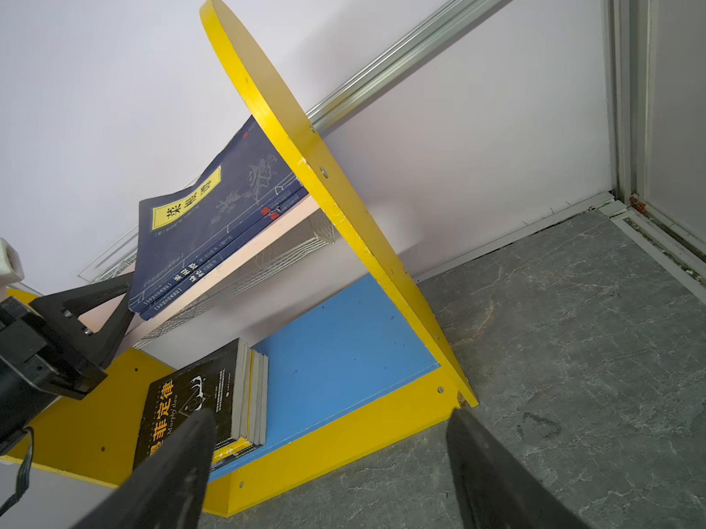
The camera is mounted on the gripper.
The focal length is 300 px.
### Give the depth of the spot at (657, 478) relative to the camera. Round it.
Approximately 0.35 m.

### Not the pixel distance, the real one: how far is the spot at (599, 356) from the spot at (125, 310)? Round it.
About 0.57 m apart.

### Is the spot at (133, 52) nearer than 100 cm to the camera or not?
Yes.

